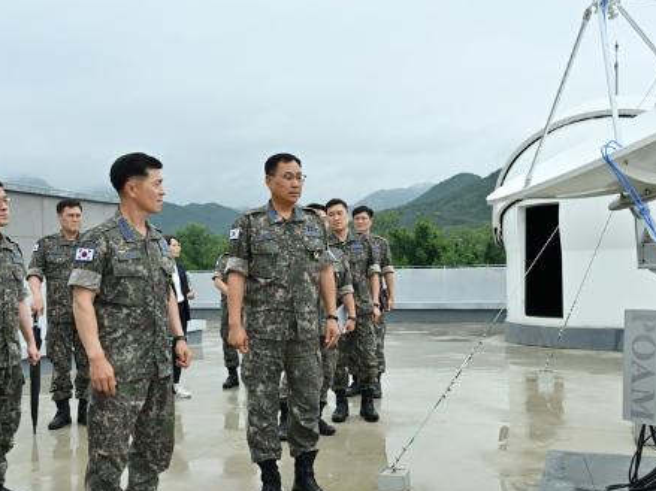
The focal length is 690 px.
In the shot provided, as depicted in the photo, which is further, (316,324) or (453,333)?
(453,333)

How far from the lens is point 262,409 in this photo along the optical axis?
154 inches

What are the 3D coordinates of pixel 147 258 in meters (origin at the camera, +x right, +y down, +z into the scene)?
(-0.85, 0.06, 3.35)

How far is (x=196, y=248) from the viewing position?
3825 centimetres

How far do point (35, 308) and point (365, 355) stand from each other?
273cm

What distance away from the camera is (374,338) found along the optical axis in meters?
6.40

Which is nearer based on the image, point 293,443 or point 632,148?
point 632,148

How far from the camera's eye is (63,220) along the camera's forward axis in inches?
224

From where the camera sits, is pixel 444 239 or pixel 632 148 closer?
pixel 632 148

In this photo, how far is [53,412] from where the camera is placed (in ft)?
21.4

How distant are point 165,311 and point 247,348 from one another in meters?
0.71

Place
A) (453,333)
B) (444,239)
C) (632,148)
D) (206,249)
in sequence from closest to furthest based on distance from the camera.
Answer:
(632,148)
(453,333)
(444,239)
(206,249)

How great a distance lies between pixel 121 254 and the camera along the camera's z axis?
3266 mm

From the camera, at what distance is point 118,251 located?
3269mm

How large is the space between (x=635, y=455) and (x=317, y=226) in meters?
2.15

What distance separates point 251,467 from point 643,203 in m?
3.00

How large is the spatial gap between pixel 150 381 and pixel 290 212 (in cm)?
135

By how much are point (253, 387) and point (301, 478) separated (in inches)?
23.2

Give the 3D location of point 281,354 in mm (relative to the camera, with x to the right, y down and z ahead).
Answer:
(-260, 620, 3957)

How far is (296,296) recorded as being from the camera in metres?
3.97

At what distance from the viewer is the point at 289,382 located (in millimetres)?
4021

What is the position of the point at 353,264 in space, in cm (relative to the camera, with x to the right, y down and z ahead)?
(25, 19, 658)

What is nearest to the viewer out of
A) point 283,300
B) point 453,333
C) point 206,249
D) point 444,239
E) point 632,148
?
point 632,148
